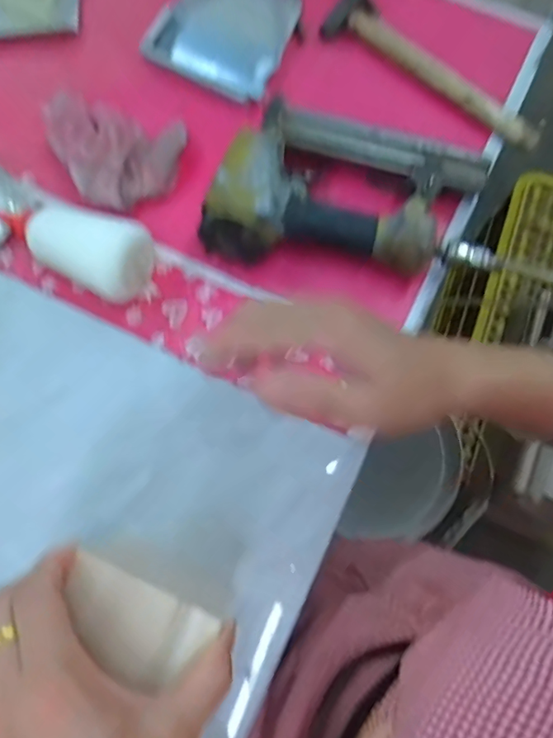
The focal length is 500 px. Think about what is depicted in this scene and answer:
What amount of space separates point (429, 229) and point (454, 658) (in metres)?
0.31

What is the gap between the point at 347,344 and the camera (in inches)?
10.57

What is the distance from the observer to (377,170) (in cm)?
46.1

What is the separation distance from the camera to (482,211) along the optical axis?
101.4cm

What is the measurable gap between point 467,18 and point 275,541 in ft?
1.95

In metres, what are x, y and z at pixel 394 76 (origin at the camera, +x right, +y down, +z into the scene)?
(0.120, -0.298, 0.511)

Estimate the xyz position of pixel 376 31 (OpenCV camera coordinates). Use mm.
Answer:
(103, -345, 513)

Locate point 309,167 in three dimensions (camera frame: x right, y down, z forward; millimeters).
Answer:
(32, -190, 473)

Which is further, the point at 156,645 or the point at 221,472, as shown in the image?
the point at 221,472

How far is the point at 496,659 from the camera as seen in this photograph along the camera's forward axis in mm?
227

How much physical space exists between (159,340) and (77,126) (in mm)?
203

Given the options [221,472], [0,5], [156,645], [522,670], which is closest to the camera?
[522,670]

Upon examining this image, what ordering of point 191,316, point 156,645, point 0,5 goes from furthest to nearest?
point 0,5, point 191,316, point 156,645

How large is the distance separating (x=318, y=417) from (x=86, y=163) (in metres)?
0.33

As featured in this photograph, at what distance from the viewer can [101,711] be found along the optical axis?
0.22 m

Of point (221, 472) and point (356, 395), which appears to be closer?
point (356, 395)

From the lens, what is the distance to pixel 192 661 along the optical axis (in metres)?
0.25

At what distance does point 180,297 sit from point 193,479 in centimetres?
16.4

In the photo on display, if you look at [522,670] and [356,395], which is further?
[356,395]

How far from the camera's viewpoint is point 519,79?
56.9 centimetres

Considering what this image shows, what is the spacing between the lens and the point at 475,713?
8.50 inches

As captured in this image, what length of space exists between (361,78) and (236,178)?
21.1 centimetres

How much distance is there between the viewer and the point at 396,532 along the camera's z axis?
791 mm
